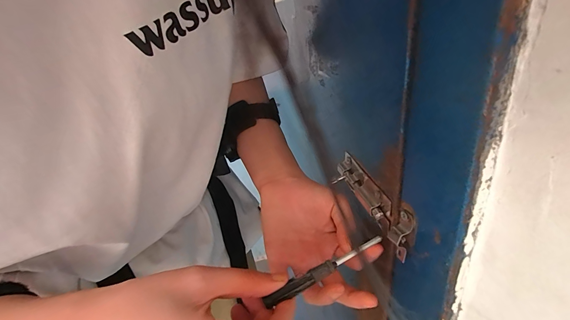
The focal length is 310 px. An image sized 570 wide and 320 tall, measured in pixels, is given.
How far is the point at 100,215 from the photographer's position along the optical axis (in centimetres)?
19.0

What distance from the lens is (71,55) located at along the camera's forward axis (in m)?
0.16

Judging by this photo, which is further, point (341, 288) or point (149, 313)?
point (341, 288)

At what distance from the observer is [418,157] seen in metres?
0.19

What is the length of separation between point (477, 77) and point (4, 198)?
232mm

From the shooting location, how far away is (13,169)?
15.4cm

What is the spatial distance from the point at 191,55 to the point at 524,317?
23.4cm

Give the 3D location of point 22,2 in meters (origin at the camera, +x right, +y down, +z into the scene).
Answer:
(-0.123, -0.074, 0.144)

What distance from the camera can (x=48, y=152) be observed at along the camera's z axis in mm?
162

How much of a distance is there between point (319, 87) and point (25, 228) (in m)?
0.28

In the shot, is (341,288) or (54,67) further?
(341,288)

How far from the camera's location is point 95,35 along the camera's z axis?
16.2 centimetres

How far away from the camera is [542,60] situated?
0.384 feet

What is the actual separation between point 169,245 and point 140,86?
20.3 centimetres

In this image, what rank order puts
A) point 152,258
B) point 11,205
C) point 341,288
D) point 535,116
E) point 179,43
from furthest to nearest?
point 152,258
point 341,288
point 179,43
point 11,205
point 535,116

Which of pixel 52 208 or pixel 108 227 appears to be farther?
pixel 108 227

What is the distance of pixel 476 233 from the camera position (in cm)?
16.6

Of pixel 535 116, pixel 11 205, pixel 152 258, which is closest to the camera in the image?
pixel 535 116

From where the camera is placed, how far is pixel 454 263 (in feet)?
0.57

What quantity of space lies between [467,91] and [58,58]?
203 mm

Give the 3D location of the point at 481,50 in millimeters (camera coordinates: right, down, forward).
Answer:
(83, -46, 129)

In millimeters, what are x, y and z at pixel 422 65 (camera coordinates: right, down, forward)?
(75, -52, 168)

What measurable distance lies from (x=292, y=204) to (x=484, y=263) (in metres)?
0.17
